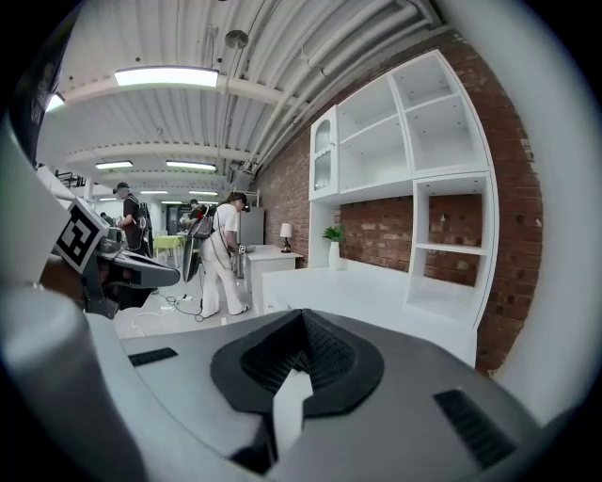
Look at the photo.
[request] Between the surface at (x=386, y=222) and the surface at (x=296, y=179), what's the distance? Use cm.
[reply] Around 140.8 centimetres.
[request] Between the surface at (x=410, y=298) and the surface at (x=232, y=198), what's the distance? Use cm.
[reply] Around 184.3 centimetres.
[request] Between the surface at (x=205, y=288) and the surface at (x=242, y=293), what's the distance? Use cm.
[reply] Around 79.4 centimetres.
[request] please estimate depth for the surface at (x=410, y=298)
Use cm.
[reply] Around 48.6 centimetres.
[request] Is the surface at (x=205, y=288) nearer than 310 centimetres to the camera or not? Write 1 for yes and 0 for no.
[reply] 1
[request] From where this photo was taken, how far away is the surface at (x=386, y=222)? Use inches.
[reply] Around 33.5 inches.
